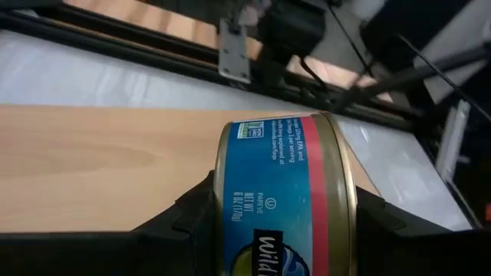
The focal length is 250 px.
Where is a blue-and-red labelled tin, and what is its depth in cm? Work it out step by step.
Position in the image: (285, 191)
Edge pixels: (214, 194), (356, 194)
Size in the image = 356 - 214 = 142 px
Real size ≈ 4.4 cm
Depth = focal length · real size / size in the image = 250 · 4.4 / 142 = 7.7 cm
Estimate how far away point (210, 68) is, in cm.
39.8
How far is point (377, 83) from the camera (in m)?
0.441
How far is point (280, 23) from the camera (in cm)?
33.6
